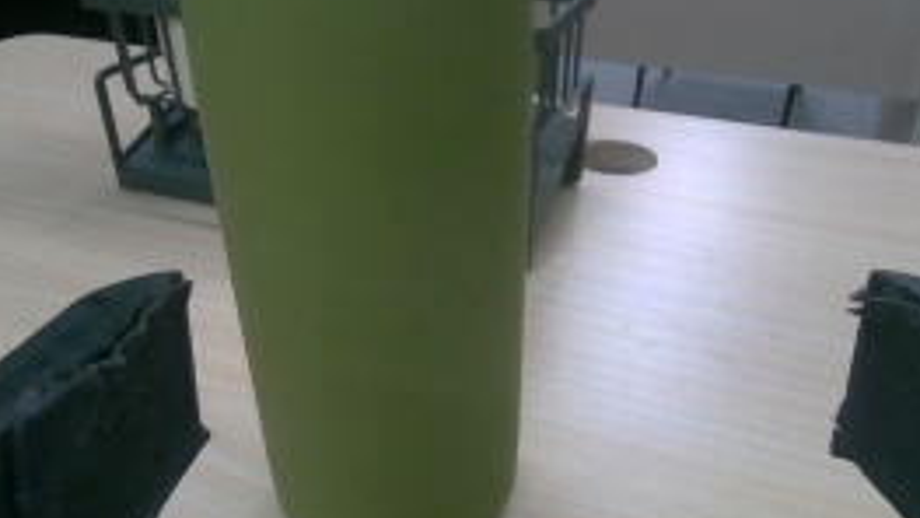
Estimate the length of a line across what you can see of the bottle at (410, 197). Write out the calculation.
Real size ≈ 6.7 cm
Opposite edges: (219, 203), (530, 194)
Size in pixels = sqrt((530 - 219)^2 + (203 - 194)^2) = 311 px
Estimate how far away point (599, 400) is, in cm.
26.2
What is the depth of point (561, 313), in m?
0.305
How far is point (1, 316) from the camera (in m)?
0.304
